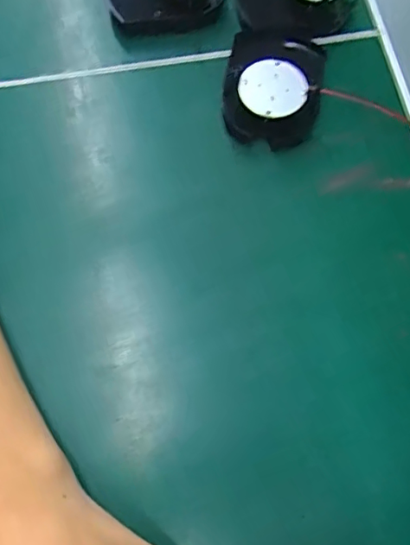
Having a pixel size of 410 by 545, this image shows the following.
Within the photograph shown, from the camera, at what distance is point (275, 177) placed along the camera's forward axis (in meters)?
0.320

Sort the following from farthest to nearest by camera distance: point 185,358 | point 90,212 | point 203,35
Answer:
point 203,35
point 90,212
point 185,358

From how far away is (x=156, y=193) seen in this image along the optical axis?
31.4 centimetres

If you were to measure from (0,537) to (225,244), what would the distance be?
7.21 inches

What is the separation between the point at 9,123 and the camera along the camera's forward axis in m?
0.331

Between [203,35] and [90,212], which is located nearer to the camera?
[90,212]

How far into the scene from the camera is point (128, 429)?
0.893ft

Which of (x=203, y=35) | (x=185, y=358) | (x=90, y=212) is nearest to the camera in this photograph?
(x=185, y=358)

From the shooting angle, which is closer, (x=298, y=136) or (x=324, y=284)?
(x=324, y=284)

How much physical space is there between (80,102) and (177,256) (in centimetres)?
11.9

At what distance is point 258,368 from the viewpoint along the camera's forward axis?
10.97 inches

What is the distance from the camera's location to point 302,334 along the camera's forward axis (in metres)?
0.284

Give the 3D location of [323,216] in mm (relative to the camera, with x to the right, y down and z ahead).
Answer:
(69, -32, 313)

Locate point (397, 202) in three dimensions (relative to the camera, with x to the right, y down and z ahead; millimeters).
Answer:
(114, -41, 320)

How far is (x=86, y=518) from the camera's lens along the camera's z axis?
218 millimetres

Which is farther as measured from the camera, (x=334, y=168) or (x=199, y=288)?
(x=334, y=168)

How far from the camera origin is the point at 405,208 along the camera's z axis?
31.8 centimetres

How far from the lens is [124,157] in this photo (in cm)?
32.0

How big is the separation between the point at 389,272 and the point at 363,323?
0.114ft

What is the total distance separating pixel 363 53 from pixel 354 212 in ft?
0.388

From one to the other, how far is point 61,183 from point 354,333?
0.620 feet

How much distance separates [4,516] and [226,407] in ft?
0.393

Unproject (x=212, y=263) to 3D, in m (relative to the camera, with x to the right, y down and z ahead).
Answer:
(0.004, -0.005, 0.298)
